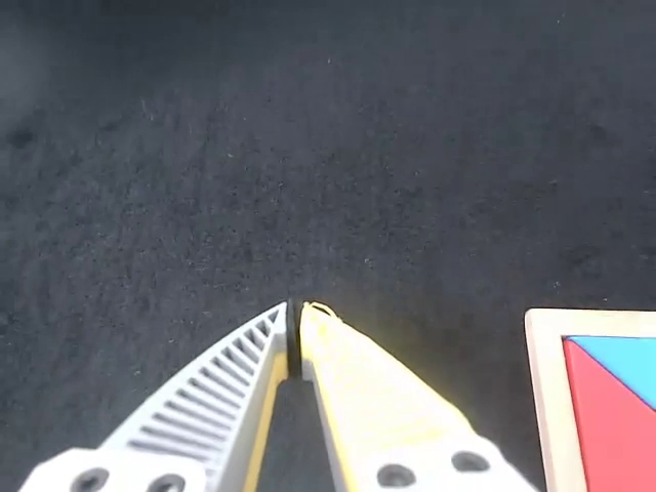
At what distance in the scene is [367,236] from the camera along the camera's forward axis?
0.202 m

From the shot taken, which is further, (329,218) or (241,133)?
(241,133)

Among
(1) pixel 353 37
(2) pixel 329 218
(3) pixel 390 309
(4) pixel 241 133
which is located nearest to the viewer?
(3) pixel 390 309

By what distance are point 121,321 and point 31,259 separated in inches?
2.19

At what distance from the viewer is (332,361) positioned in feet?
0.342

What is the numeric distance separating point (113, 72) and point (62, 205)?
0.276ft

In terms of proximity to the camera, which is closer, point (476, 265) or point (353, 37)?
point (476, 265)

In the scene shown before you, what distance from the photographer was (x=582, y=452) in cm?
15.3

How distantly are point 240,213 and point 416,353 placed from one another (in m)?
0.097

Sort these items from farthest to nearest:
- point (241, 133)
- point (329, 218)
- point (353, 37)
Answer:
point (353, 37) → point (241, 133) → point (329, 218)

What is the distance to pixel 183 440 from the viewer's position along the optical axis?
8.0 cm

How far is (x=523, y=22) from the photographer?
0.248m

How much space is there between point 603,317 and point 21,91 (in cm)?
30.2

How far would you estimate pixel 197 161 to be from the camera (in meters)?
0.227

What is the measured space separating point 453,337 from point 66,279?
16.5 centimetres

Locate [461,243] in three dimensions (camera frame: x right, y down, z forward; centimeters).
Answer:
(6.1, 0.1, 19.6)

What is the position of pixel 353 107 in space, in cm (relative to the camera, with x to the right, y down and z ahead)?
(1.8, -6.7, 23.3)

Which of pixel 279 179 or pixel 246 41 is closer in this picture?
pixel 279 179

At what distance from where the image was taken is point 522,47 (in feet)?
0.787

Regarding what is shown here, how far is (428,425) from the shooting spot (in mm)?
82

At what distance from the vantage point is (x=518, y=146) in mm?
215

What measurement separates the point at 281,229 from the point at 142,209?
66 mm

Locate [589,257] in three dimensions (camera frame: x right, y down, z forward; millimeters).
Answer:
(110, 7, 189)
